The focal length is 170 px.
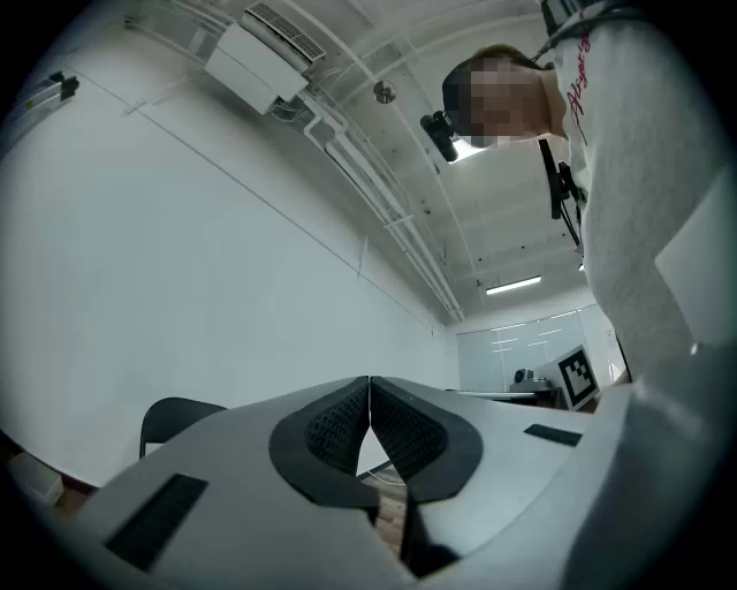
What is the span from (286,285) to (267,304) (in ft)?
0.664

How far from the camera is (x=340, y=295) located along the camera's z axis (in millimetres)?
1580

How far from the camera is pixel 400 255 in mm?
2895

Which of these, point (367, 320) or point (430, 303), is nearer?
point (367, 320)

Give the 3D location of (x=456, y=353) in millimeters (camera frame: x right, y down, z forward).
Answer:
(2310, 1545, 4105)

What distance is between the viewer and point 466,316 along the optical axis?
13.978ft

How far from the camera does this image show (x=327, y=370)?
50.20 inches

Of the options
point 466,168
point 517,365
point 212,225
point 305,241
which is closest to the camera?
point 212,225

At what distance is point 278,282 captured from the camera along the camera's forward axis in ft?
3.672

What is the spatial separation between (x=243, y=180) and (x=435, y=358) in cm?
394.8

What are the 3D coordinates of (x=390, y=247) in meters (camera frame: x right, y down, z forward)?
(0.372, -0.753, 2.720)

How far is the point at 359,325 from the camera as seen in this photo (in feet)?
5.595

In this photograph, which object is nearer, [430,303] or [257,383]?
[257,383]

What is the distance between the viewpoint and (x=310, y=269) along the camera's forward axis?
1.368 metres

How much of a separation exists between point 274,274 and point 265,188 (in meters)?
0.729

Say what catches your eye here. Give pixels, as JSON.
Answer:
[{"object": "ceiling lights", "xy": [514, 285]}]

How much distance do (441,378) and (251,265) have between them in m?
3.932

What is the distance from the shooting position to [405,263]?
303.1 centimetres
